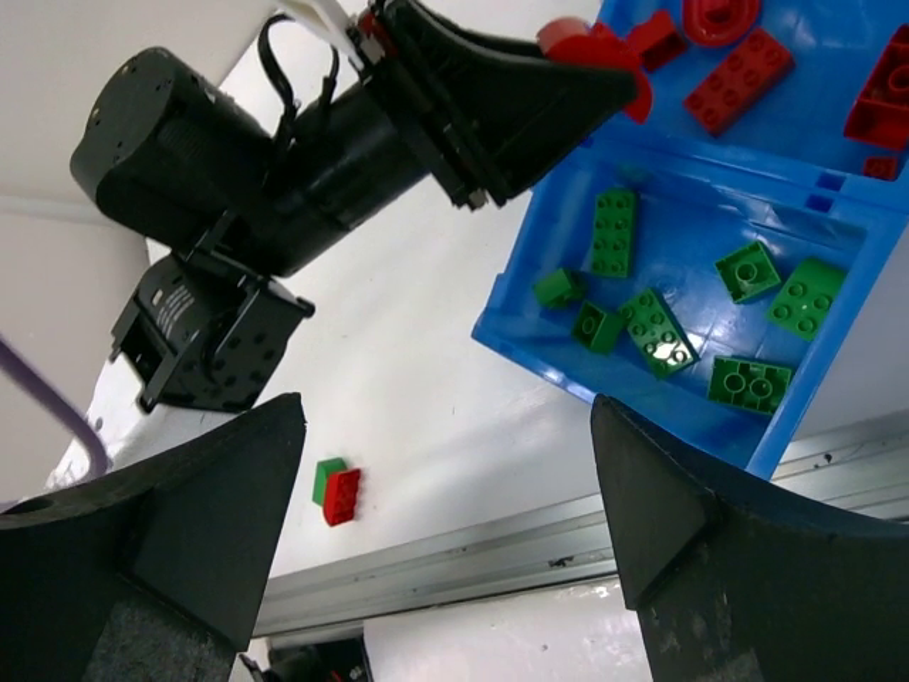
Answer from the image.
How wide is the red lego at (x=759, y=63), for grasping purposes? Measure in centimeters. It's about 4 centimeters across.
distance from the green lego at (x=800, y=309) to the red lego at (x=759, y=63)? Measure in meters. Around 0.16 meters.
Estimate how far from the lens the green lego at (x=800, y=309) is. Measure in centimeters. 35 centimeters from the camera.
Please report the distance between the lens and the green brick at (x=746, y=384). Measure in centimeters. It's roughly 37 centimeters from the lens.
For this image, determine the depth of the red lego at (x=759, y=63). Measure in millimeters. Looks like 361 millimeters.
